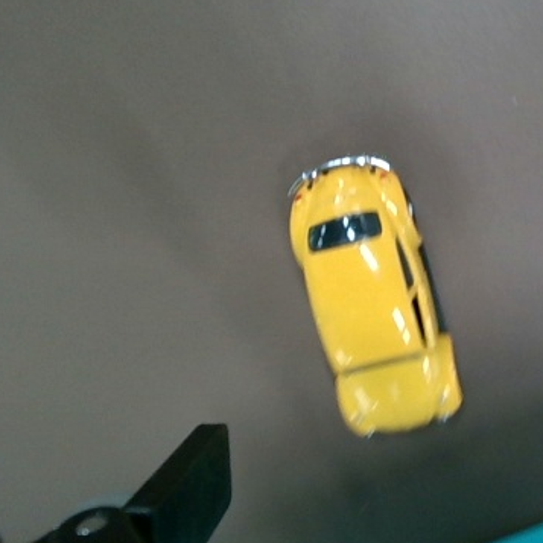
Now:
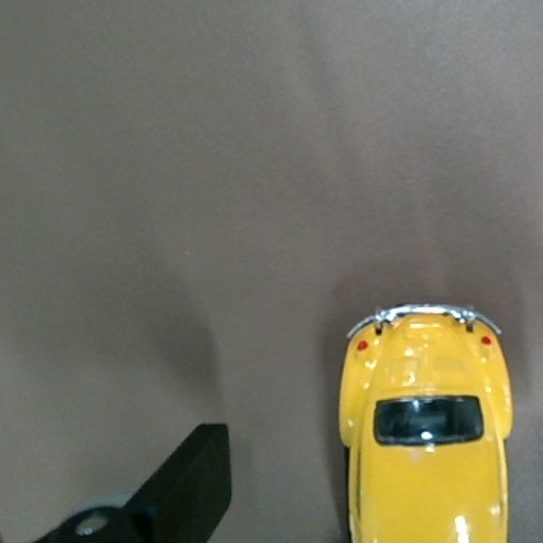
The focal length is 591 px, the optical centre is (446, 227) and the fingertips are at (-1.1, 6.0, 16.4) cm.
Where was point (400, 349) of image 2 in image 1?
[323, 192]
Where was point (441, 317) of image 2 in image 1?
[351, 167]
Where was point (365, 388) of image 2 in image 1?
[303, 224]
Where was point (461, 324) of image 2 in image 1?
[366, 169]
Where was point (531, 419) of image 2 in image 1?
[437, 235]
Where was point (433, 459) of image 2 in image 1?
[344, 256]
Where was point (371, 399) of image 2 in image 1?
[306, 228]
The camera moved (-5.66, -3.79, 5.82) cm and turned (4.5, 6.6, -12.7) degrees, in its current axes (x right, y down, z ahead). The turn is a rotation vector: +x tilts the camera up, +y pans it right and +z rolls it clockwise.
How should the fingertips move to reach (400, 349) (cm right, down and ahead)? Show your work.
Match in image 1: (323, 192)
Lens distortion: small
Without the rotation = (323, 192) rotated by (-4.5, -6.6, 12.7) degrees = (257, 203)
Shift in y = 203 - 349 = -146 px
Pixels from centre = 203 - 227 = -24 px
Depth = (focal length · move down - pixels from centre · move ahead) / shift = (591 · (-3.79) - (-24) · 5.82) / (-146) = (-2239.89 - (-139.68)) / (-146) = -2100.21 / (-146) = 14.4 cm
Right of the camera = (x - centre x) · depth / focal length = (400 - 446) · 14.4 / 591 = -1.1 cm
Down from the camera = (y - centre y) · depth / focal length = (349 - 227) · 14.4 / 591 = 3.0 cm
From the fingertips = (right, down, depth) - fingertips = (-1.1, 3.0, 14.4) - (-1.1, 6.0, 16.4) = (0.0, -3.0, -2.0) cm
Between the fingers? no
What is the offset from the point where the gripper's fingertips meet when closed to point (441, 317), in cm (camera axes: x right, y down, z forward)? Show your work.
Match in image 1: (351, 167)
Lens distortion: small
Without the rotation = (351, 167) rotated by (-4.5, -6.6, 12.7) degrees = (292, 185)
Shift in x = 292 - 441 = -149 px
Pixels from centre = 292 - 446 = -154 px
Depth = (focal length · move right - pixels from centre · move ahead) / shift = (591 · (-5.66) - (-154) · 5.82) / (-149) = (-3345.06 - (-896.28)) / (-149) = -2448.78 / (-149) = 16.4 cm
Right of the camera = (x - centre x) · depth / focal length = (441 - 446) · 16.4 / 591 = -0.1 cm
Down from the camera = (y - centre y) · depth / focal length = (317 - 227) · 16.4 / 591 = 2.5 cm
From the fingertips = (right, down, depth) - fingertips = (-0.1, 2.5, 16.4) - (-1.1, 6.0, 16.4) = (1.0, -3.5, 0.0) cm
Between the fingers? no
